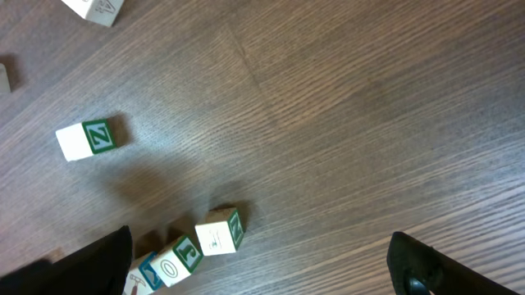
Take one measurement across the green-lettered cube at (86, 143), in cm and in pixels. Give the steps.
Physical size ≈ 2.9 cm
Opposite edges: (80, 123), (90, 155)
Size in pixels = √((90 - 80)² + (155 - 123)²) = 34 px
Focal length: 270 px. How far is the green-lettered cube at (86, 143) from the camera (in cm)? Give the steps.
Depth = focal length · physical size / size in pixels = 270 · 2.9 / 34 = 23.0 cm
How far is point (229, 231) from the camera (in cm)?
21.6
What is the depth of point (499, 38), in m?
0.181
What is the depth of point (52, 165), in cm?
27.8
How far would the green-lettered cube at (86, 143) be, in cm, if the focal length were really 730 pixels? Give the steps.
Depth = focal length · physical size / size in pixels = 730 · 2.9 / 34 = 62.3 cm
